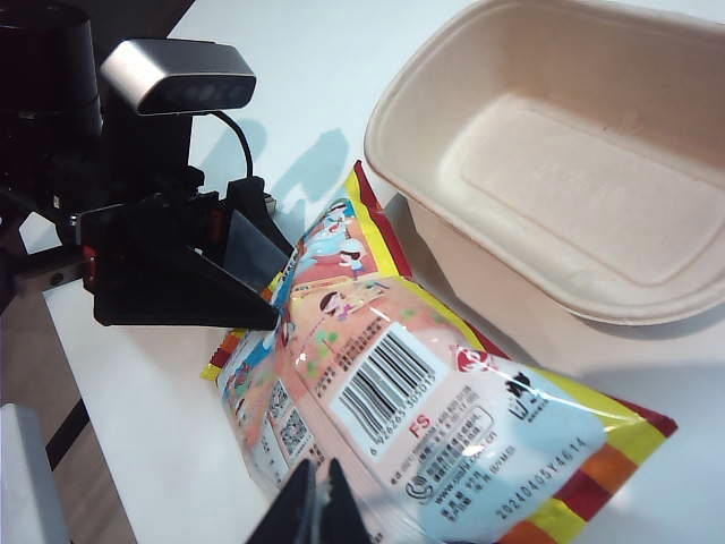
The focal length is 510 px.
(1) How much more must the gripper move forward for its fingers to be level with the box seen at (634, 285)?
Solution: 10.8 cm.
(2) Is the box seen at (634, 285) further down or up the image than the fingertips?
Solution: Up.
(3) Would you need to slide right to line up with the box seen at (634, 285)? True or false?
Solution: True.
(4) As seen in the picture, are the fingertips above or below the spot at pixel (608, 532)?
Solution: Above.
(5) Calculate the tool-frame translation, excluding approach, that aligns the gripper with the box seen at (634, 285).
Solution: 10.9 cm to the right / 2.8 cm down.
